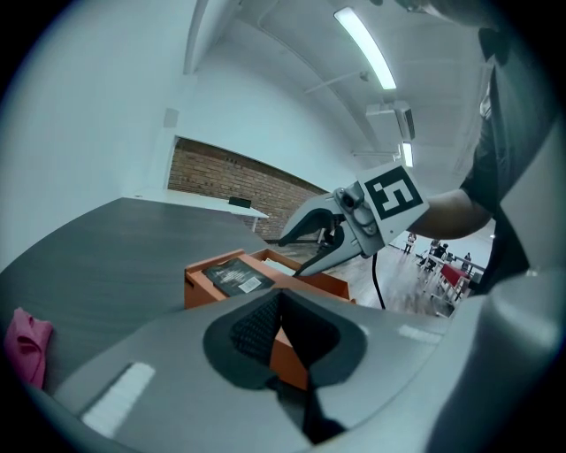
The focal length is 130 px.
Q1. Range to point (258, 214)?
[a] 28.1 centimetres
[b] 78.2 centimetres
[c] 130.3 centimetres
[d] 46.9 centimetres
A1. [c] 130.3 centimetres

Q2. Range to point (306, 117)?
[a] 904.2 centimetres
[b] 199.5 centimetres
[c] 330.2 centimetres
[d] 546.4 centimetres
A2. [b] 199.5 centimetres

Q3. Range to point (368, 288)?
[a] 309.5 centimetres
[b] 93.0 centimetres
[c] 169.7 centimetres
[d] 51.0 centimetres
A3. [c] 169.7 centimetres

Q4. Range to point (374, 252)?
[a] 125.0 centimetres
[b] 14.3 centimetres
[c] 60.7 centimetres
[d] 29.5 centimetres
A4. [b] 14.3 centimetres

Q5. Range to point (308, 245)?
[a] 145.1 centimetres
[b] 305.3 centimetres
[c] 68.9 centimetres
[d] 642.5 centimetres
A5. [b] 305.3 centimetres

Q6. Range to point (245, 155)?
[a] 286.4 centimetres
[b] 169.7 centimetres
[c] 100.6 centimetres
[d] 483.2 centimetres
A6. [b] 169.7 centimetres

